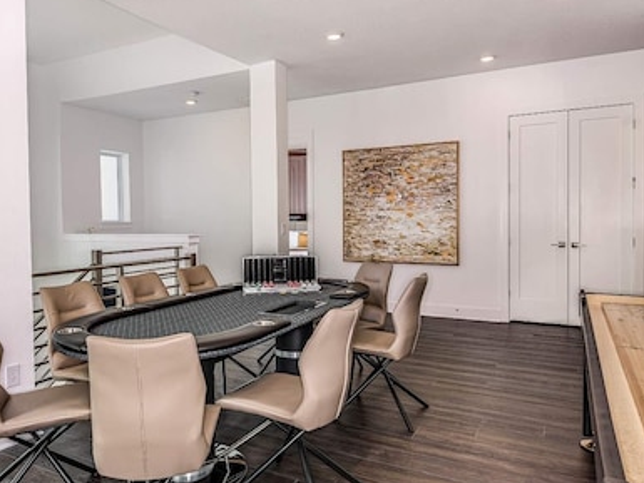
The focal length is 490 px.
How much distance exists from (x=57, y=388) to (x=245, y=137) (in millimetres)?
5490

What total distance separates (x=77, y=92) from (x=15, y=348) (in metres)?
4.74

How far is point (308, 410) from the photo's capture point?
2.11 metres

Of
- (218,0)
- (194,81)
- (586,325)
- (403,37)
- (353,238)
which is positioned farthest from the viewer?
(353,238)

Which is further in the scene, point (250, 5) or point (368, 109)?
point (368, 109)

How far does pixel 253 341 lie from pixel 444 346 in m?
3.17

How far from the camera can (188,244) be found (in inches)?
218

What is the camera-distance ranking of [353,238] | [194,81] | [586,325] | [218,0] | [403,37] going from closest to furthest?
[586,325] < [218,0] < [403,37] < [194,81] < [353,238]

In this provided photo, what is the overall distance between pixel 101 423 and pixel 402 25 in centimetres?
398

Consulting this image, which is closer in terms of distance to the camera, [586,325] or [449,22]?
[586,325]

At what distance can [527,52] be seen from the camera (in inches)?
205

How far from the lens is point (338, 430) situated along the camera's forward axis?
308cm

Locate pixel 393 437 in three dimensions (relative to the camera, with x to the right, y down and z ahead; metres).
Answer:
(0.42, 1.16, 3.00)

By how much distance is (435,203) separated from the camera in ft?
20.6

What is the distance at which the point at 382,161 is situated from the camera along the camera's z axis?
654cm

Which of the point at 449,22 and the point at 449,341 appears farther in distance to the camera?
the point at 449,341

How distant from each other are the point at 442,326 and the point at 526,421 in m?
2.65

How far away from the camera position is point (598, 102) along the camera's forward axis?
543 centimetres

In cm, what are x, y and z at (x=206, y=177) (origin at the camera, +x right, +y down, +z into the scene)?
(-184, -101, 766)

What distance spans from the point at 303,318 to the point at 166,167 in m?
5.97

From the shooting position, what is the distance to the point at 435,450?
2834 millimetres

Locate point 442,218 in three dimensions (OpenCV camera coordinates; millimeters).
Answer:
(1487, -301, 6265)

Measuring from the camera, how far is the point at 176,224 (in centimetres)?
792
